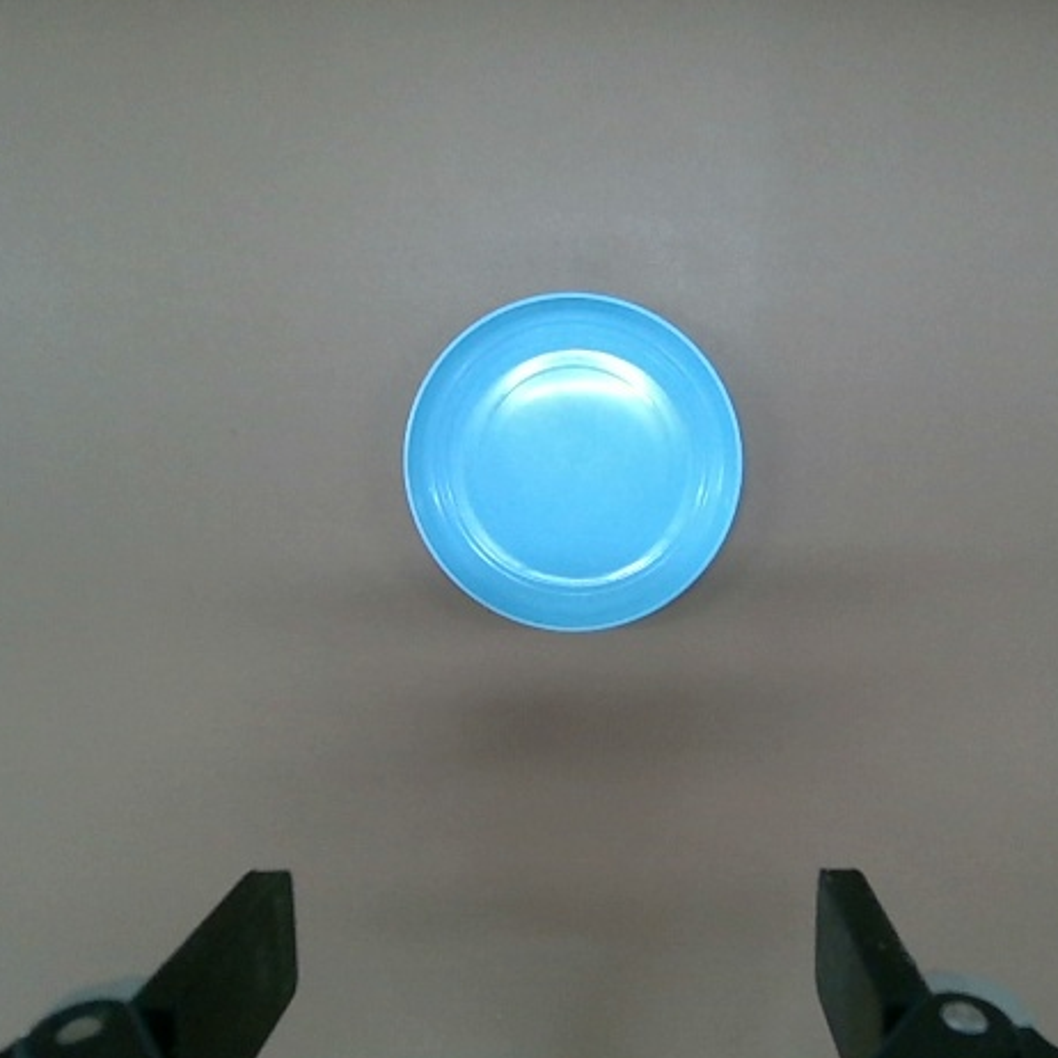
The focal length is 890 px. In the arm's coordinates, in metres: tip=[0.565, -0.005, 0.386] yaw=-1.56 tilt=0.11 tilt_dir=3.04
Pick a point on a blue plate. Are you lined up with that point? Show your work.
Blue plate: at (573, 463)
Where the gripper would land: (604, 531)
Offset right in the picture ≈ -0.018 m
Offset up in the picture ≈ 0.041 m
Picture right, in the arm's axes = (cos(yaw), sin(yaw)) = (cos(-1.56), sin(-1.56)) = (0.011, -1.000)
Picture up, in the arm's axes = (-sin(yaw), cos(yaw)) = (1.000, 0.011)
Move = offset right × picture right + offset up × picture up = -0.018 × (0.011, -1.000) + 0.041 × (1.000, 0.011) = (0.041, 0.018) m
Target = tip + move = (0.565, -0.005) + (0.041, 0.018) = (0.606, 0.013) m
Length of the move = √(0.041² + 0.018²) = 0.045 m
Lined up (within 0.02 m)? 0.045 ≥ 0.02, so no
